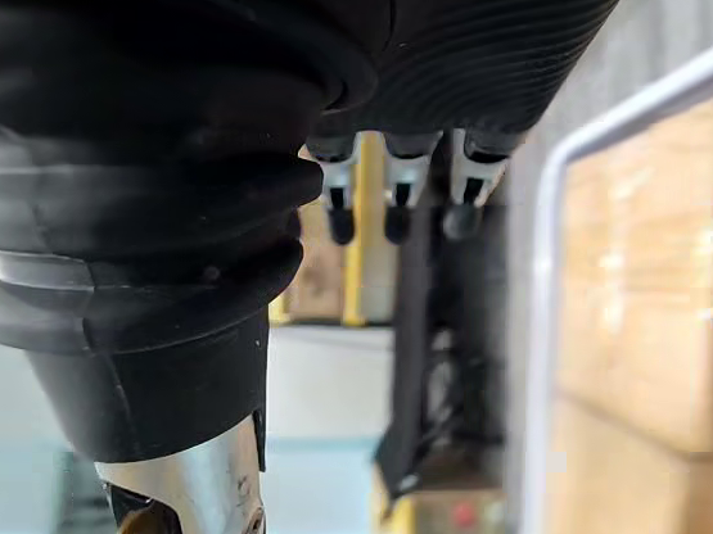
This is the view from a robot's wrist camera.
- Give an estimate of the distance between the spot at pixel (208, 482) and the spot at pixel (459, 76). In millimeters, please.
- 100 mm
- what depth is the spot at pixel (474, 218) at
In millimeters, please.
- 157 mm
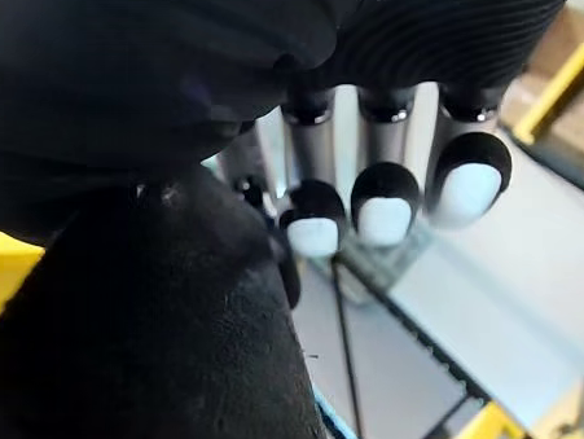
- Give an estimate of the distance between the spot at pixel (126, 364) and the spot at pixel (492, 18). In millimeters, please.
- 85 mm
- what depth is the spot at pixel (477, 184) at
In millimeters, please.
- 103 mm
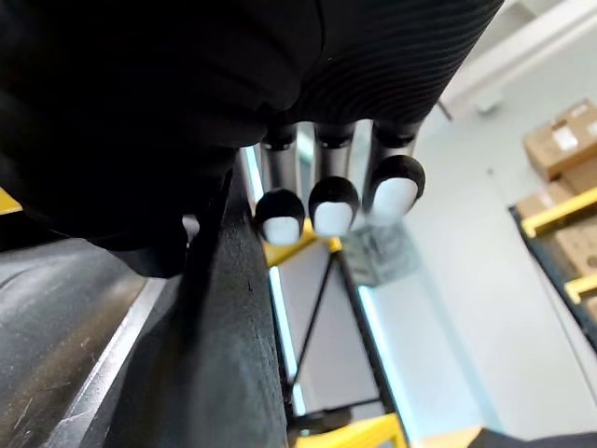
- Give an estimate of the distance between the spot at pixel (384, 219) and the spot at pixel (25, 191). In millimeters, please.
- 112 mm
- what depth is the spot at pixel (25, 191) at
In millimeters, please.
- 50 mm
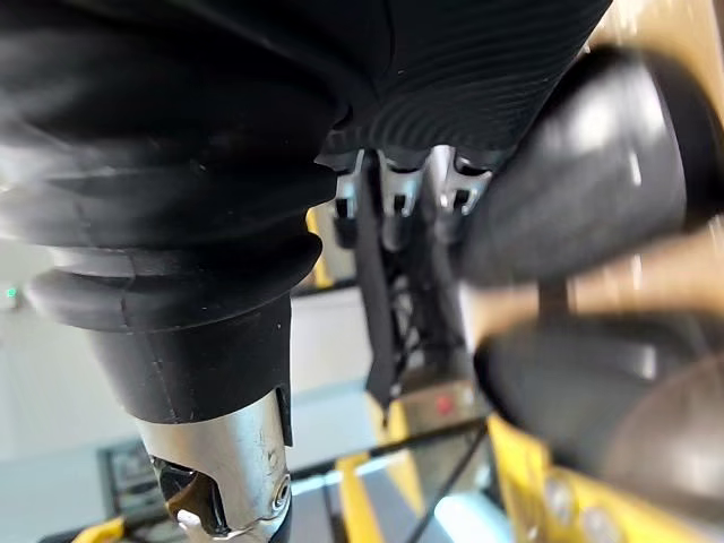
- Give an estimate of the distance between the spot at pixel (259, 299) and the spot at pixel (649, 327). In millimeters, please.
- 238 mm
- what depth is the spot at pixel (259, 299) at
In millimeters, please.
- 62 mm
